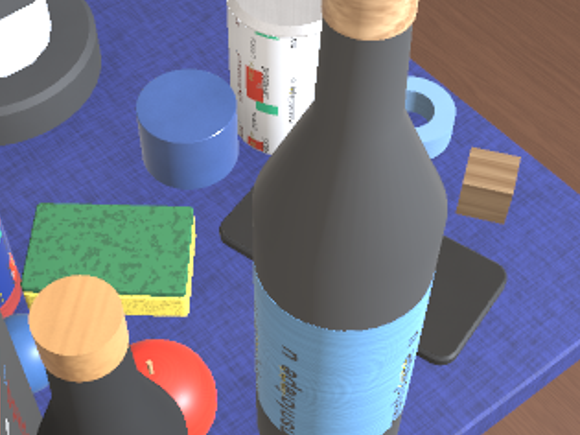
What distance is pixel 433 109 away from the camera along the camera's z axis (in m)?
0.67

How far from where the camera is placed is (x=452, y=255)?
61.4cm

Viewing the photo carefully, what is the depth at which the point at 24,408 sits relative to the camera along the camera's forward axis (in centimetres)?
39.8

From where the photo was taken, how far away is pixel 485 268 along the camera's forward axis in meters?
0.61

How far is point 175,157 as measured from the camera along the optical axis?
0.63m

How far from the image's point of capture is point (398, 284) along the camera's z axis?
1.304 feet

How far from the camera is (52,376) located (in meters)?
0.33
